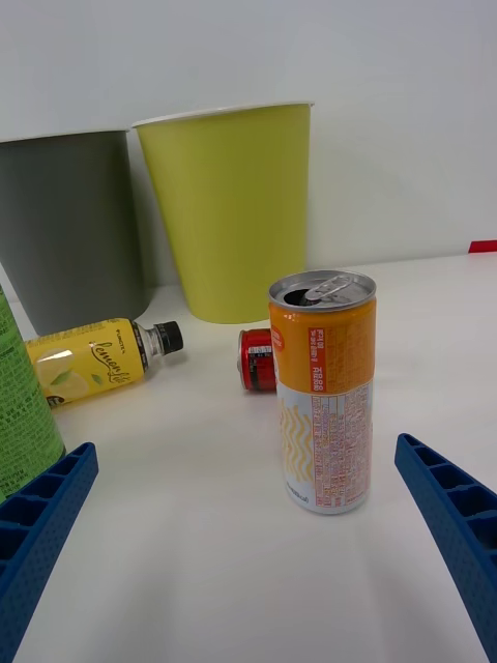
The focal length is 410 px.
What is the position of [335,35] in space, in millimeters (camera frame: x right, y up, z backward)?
(111, 371, -502)

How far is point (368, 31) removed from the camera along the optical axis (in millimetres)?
500

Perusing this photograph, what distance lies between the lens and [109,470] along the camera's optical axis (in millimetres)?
291

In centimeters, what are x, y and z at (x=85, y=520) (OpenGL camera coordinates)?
(-10.2, -11.9, -25.4)

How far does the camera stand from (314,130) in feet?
1.815

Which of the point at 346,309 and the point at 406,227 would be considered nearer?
the point at 346,309

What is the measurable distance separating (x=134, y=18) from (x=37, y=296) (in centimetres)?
36.2

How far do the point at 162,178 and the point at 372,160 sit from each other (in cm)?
31.1

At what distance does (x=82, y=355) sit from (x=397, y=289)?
1.288 feet

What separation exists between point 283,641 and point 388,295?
0.419 meters

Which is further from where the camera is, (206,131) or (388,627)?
(206,131)

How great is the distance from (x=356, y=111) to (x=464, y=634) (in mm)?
566

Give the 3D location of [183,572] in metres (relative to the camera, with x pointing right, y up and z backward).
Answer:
(-0.034, -0.129, -0.216)

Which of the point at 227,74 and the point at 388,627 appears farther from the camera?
the point at 227,74

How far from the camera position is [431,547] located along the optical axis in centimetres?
21.3

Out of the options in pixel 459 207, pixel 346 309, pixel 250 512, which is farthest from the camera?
pixel 459 207

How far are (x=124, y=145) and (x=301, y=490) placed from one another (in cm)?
44.3

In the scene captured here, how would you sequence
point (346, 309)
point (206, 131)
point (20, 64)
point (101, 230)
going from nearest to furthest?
point (346, 309) < point (206, 131) < point (101, 230) < point (20, 64)

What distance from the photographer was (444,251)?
0.634 meters

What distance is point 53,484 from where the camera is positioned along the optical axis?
0.126m

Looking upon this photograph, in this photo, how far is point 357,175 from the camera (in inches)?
22.88

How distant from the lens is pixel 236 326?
1.599 feet

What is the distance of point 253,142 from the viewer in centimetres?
39.0
